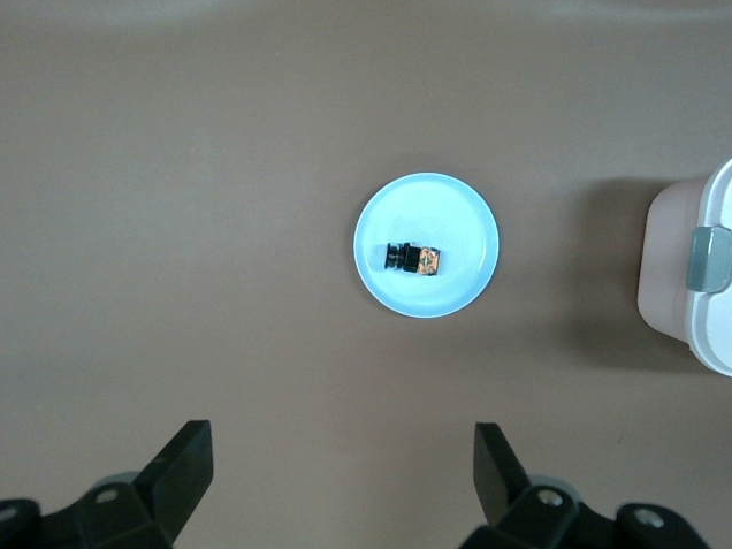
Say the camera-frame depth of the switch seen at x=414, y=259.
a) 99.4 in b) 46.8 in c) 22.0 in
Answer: c
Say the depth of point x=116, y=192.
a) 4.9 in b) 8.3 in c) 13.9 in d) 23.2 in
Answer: d
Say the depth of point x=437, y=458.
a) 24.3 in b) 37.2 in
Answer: a
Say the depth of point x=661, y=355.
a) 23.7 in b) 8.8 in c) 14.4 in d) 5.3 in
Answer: a
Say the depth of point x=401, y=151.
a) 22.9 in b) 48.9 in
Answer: a
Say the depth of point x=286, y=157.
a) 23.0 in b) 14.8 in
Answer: a
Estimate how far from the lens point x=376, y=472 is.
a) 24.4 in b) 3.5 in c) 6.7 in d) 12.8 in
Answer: a
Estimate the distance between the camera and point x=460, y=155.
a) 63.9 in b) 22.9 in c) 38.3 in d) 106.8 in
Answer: b
